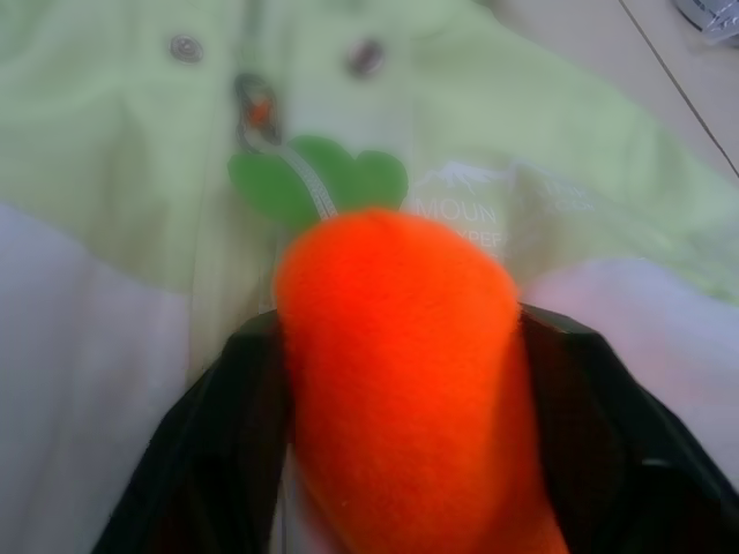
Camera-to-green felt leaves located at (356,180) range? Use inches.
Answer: 4.8
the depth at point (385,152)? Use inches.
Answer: 5.7
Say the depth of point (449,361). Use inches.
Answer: 3.1
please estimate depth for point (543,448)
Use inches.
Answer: 3.1
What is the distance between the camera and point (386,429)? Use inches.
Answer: 3.0
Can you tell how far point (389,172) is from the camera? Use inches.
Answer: 5.1
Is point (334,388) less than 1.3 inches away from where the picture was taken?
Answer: no
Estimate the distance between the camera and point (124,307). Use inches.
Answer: 4.5
